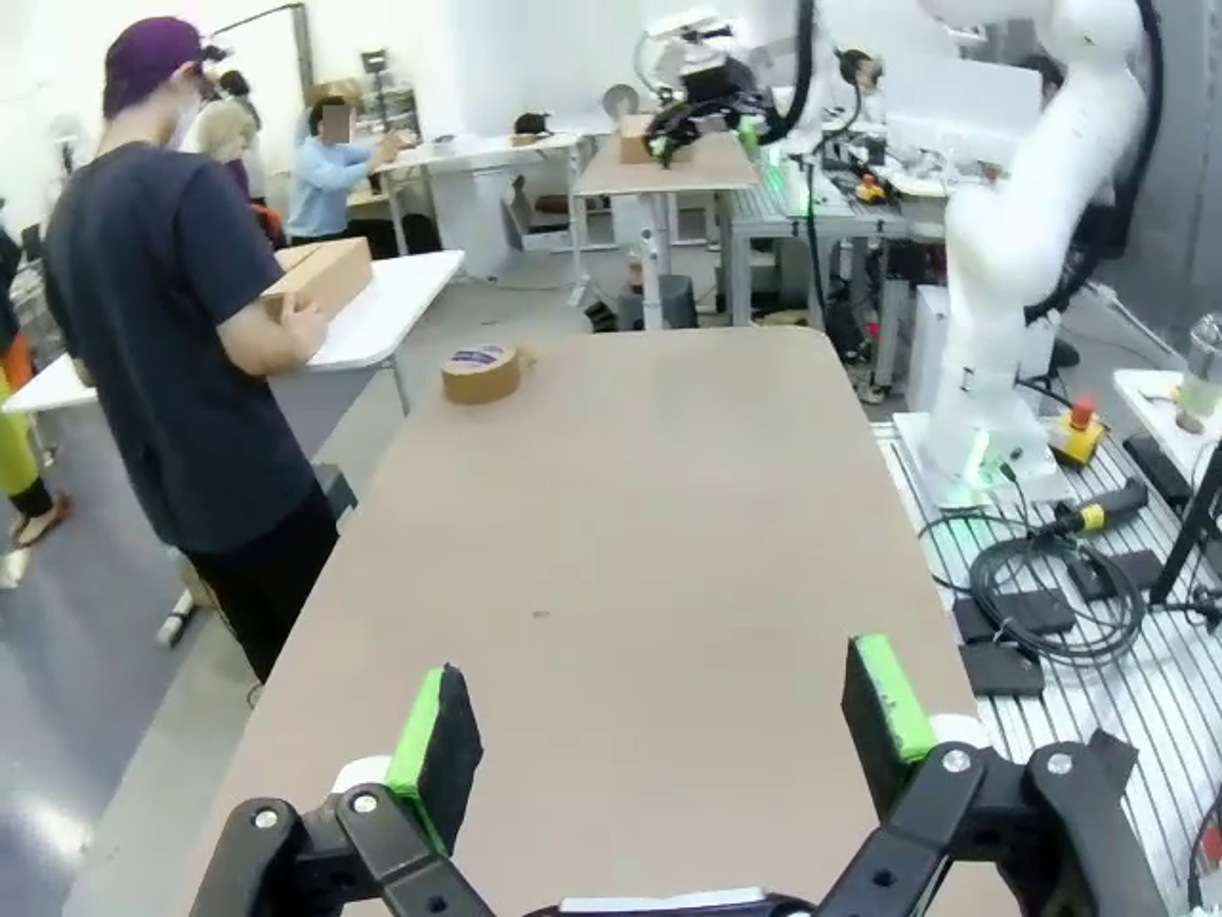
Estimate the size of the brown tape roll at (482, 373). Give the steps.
Physical span: about 11.0 cm
Edge pixels: (442, 374), (522, 374)
Apparent span = 522 - 442 = 80 px
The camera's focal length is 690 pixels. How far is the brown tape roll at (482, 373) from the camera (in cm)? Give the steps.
Depth = focal length * physical span / apparent span = 690 * 11.0 / 80 = 94.9 cm
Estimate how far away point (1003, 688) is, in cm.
61.2
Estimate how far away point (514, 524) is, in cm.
70.7
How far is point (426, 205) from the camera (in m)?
4.035
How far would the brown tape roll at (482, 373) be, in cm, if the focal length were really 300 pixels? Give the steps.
Depth = focal length * physical span / apparent span = 300 * 11.0 / 80 = 41.2 cm
